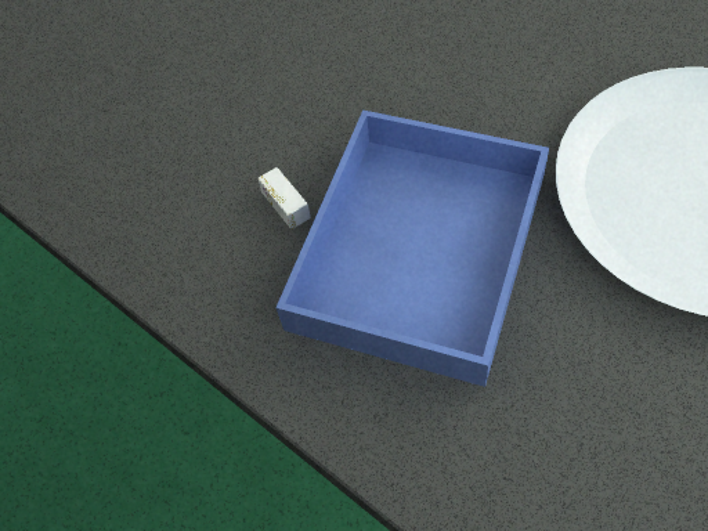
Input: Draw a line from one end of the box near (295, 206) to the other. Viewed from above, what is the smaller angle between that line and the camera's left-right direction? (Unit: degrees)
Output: 56°
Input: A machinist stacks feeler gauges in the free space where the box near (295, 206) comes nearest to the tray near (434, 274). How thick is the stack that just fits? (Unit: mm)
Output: 17 millimeters
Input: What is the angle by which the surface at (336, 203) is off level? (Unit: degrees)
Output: 87°
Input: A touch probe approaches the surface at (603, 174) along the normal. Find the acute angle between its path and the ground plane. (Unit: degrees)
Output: 90°
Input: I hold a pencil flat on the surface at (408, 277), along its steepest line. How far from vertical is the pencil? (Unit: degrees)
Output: 90°
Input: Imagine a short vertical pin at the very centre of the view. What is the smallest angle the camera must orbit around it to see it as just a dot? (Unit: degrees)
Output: 32°
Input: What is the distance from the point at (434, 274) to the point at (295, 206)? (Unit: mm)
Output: 130 millimeters
